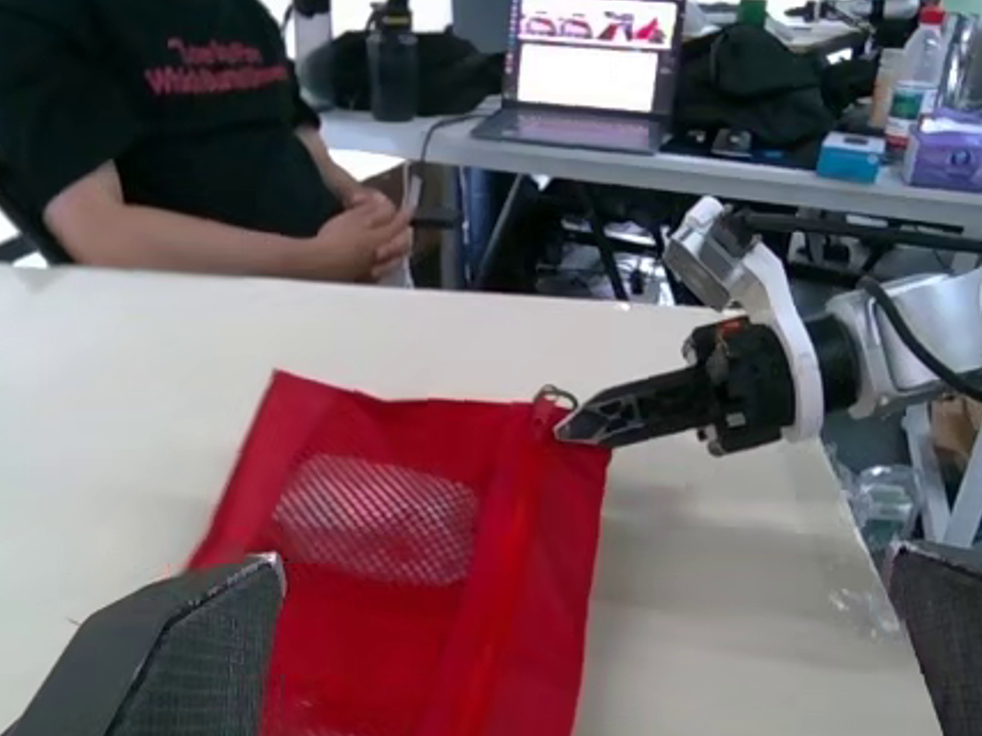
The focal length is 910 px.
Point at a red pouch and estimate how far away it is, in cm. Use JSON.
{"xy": [433, 525], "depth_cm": 39.5}
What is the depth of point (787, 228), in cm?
41.5
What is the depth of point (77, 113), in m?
0.887
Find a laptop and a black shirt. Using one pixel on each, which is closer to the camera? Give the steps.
Laptop: at (589, 54), depth ≈ 148.5 cm
Black shirt: at (100, 54), depth ≈ 91.5 cm
Compare the depths: 91.5 < 148.5
Answer: black shirt
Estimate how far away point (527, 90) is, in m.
1.531
